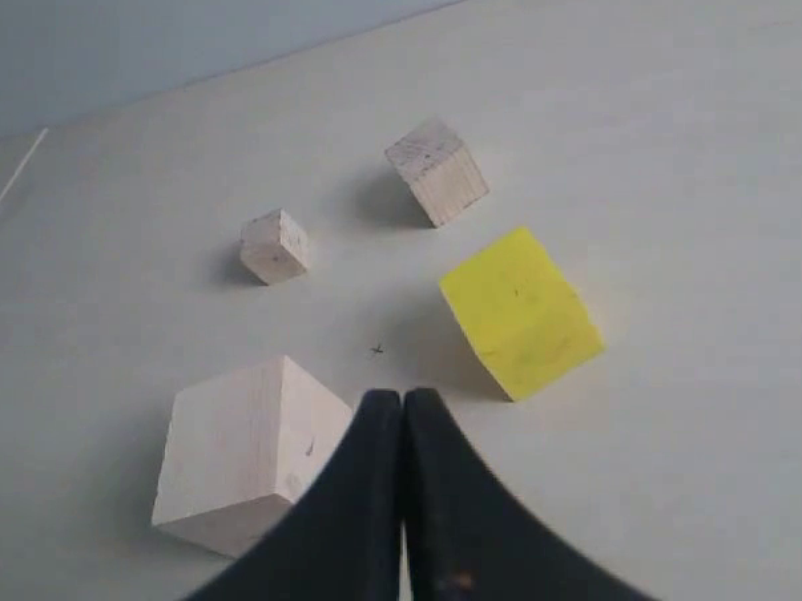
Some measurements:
**Question:** Reading this image like a line of Arabic text, which would you reach first, the large pale wood cube seen at (256, 431) or the bright yellow cube seen at (519, 311)?
A: the bright yellow cube B: the large pale wood cube
**Answer:** A: the bright yellow cube

**Question:** If the photo is rotated 90 degrees clockwise, which ends up farther right: the bright yellow cube seen at (519, 311) or the large pale wood cube seen at (256, 431)?
A: the bright yellow cube B: the large pale wood cube
**Answer:** A: the bright yellow cube

**Question:** From the camera's angle, does the large pale wood cube seen at (256, 431) head right if it's pushed at the bright yellow cube seen at (519, 311)?
A: yes B: no
**Answer:** A: yes

